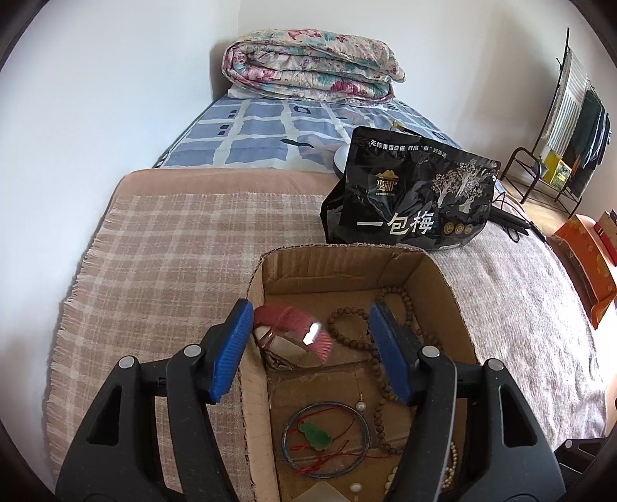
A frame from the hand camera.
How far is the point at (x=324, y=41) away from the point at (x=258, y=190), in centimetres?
74.5 centimetres

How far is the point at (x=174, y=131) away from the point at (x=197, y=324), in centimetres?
54.6 centimetres

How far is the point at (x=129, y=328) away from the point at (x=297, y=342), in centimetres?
17.7 centimetres

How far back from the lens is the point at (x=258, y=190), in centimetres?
34.7 centimetres

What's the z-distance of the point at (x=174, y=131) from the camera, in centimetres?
50.6 centimetres

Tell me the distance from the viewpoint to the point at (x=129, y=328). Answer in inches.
6.9 inches

